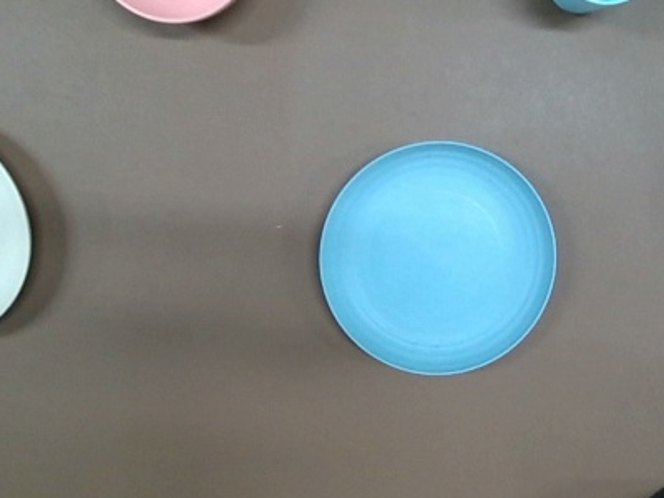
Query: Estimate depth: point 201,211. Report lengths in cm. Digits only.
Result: 57.8
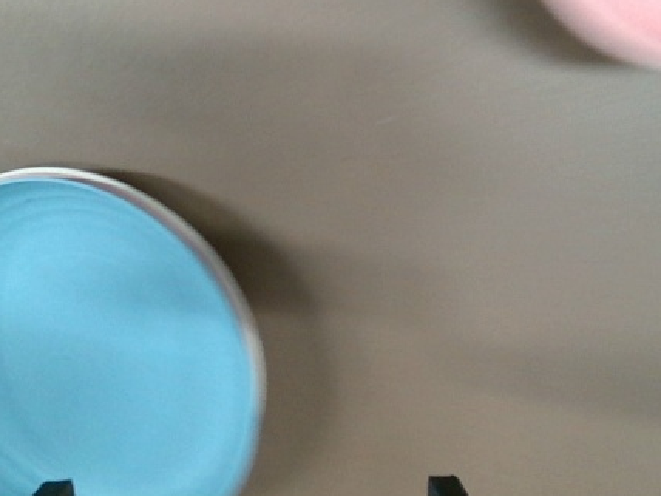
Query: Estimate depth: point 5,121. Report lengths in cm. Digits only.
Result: 29.9
